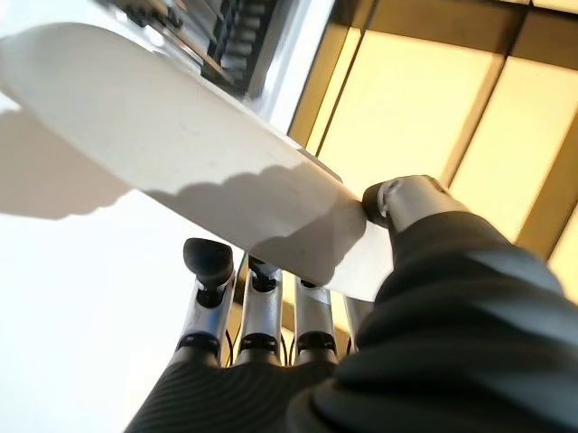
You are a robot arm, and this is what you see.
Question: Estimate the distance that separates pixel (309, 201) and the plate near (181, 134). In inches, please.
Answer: 1.7 in

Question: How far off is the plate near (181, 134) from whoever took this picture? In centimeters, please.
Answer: 7.7 cm

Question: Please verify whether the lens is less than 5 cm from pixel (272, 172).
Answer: no

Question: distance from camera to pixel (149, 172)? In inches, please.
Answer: 3.0 in

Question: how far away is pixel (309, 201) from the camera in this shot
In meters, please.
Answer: 0.086 m

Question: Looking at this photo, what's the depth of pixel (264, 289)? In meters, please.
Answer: 0.120 m

